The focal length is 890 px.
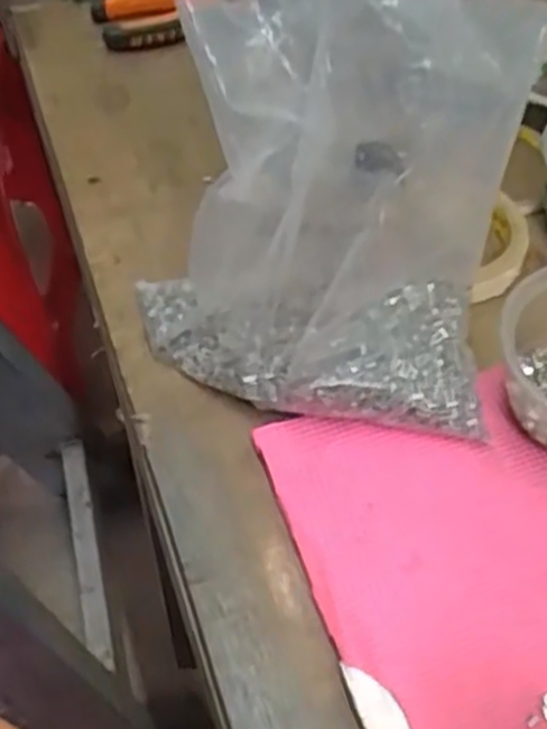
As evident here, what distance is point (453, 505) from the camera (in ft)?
1.50

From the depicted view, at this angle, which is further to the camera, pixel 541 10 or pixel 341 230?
pixel 341 230

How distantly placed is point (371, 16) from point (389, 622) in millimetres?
282

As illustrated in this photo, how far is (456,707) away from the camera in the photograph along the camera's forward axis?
399 millimetres

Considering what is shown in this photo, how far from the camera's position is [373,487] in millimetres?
461

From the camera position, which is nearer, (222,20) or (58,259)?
(222,20)

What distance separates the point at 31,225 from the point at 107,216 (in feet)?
3.42

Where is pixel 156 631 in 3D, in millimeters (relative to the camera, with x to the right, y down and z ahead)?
(-149, 343, 1129)

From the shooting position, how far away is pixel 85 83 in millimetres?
669

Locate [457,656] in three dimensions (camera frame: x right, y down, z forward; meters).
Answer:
(0.089, 0.142, 0.413)

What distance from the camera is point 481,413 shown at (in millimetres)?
488

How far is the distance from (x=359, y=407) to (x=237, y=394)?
0.236ft

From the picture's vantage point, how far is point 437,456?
47.2 cm

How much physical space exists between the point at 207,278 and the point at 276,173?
3.29 inches

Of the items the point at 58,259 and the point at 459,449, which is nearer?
the point at 459,449

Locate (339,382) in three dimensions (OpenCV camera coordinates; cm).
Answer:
(3.5, 1.0, 47.1)

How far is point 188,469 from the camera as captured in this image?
49.3 centimetres

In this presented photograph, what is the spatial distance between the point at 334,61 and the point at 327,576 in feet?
0.80

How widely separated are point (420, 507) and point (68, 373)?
0.91 meters

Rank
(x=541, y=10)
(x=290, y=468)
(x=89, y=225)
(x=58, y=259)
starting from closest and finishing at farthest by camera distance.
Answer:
(x=541, y=10)
(x=290, y=468)
(x=89, y=225)
(x=58, y=259)

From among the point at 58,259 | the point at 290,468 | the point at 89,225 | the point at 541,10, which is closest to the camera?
the point at 541,10

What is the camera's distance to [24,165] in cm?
123.0

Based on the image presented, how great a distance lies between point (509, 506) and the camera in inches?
18.13
